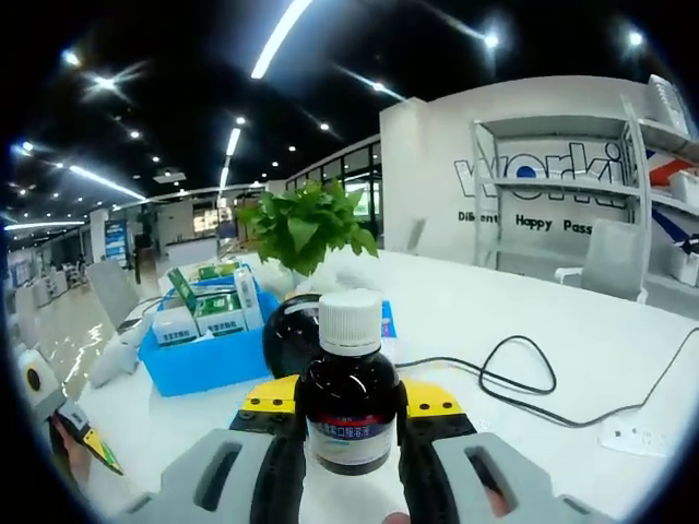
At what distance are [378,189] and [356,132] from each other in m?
1.27

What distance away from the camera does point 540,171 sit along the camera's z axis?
1.58 metres

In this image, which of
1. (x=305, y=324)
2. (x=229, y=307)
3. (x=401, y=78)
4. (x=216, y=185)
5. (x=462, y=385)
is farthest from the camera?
(x=216, y=185)

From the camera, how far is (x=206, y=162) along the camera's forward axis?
14.532 ft

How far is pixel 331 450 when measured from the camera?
8.2 cm

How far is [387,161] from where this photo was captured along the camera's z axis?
3.00 m

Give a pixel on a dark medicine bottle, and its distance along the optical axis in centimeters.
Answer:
[350, 404], 8.0 centimeters

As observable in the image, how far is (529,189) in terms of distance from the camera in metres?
1.72

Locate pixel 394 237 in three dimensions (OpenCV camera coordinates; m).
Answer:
(0.496, -0.442, 3.165)

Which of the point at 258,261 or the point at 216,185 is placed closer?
the point at 258,261

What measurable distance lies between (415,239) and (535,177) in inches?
56.00

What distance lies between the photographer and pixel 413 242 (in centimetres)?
201.1

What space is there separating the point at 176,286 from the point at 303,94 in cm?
344.1

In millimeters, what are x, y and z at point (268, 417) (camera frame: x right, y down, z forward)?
(-33, 54, 66)

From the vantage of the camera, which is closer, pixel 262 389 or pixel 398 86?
pixel 262 389

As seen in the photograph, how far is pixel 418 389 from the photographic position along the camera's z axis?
88 mm

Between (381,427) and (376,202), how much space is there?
4436 millimetres

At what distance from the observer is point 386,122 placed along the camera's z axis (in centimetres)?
284.5
